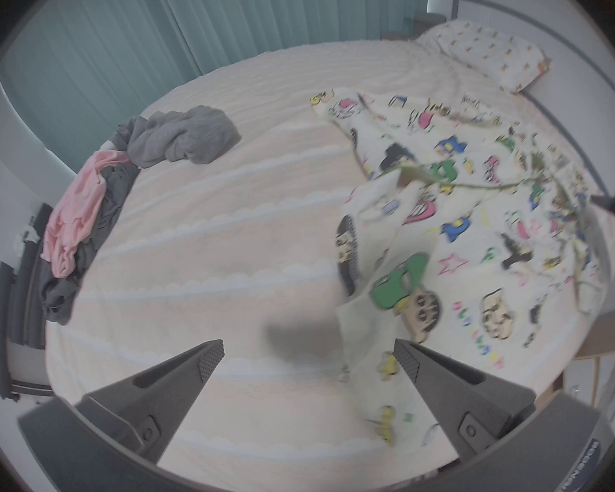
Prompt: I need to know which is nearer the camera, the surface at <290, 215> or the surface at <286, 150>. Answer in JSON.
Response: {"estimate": "surface at <290, 215>"}

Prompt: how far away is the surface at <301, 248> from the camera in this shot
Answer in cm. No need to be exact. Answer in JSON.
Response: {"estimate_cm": 17}

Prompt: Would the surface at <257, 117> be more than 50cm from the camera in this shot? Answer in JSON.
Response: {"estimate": false}

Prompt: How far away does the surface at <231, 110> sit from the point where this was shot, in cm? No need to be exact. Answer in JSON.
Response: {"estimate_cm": 33}

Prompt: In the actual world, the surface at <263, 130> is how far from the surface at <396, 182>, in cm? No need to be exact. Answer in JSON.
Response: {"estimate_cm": 23}

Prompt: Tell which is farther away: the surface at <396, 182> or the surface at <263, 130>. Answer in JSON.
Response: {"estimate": "surface at <263, 130>"}

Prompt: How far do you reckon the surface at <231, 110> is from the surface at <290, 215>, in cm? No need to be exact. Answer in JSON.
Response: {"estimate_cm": 34}

